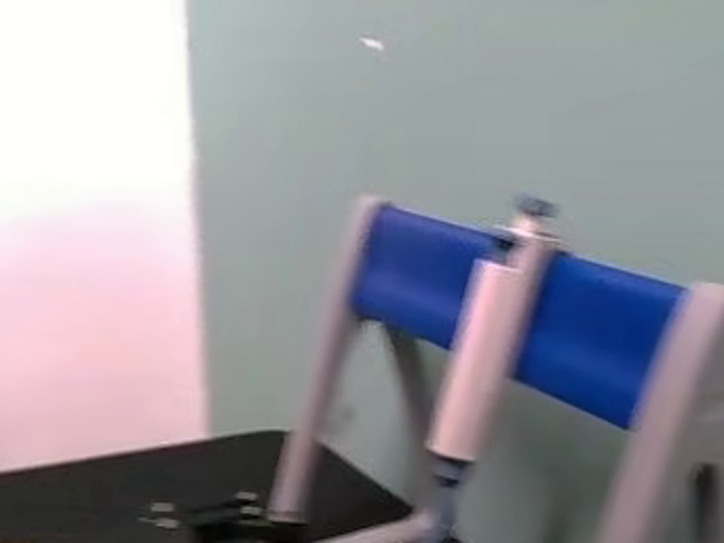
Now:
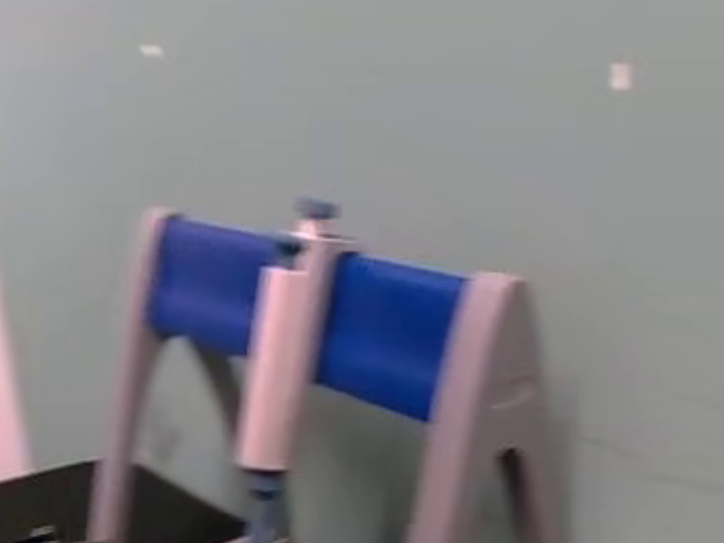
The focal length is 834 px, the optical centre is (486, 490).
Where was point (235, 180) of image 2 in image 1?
[441, 173]
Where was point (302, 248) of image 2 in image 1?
[517, 244]
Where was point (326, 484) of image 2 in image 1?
[496, 478]
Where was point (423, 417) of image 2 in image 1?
[622, 423]
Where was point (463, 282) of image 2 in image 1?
[681, 290]
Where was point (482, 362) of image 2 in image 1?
[694, 373]
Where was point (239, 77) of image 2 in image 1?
[458, 72]
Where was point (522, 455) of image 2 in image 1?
[718, 471]
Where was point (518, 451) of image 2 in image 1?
[715, 467]
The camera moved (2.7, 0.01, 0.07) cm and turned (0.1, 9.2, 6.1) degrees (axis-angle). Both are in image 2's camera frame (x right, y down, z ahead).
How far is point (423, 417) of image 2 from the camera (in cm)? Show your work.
Same point in image 1: (622, 423)
Lens distortion: small
Corrected for the turn = (622, 423) rotated by (-0.1, -9.2, -6.1) degrees = (479, 418)
Parallax in x = 479 - 423 = 56 px
Pixels from centre = 479 - 486 = -7 px
Depth = (focal length * move right - pixels from centre * move ahead) / parallax = (834 * 2.7 - (-7) * 0.07) / 56 = (2251.8 - (-0.49)) / 56 = 2252.29 / 56 = 40.2 cm
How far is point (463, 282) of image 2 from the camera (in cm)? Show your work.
Same point in image 1: (681, 290)
Lens distortion: small
Corrected for the turn = (681, 290) rotated by (-0.1, -9.2, -6.1) degrees = (522, 284)
Parallax in x = 522 - 463 = 59 px
Pixels from centre = 522 - 486 = 36 px
Depth = (focal length * move right - pixels from centre * move ahead) / parallax = (834 * 2.7 - 36 * 0.07) / 59 = (2251.8 - 2.52) / 59 = 2249.28 / 59 = 38.1 cm
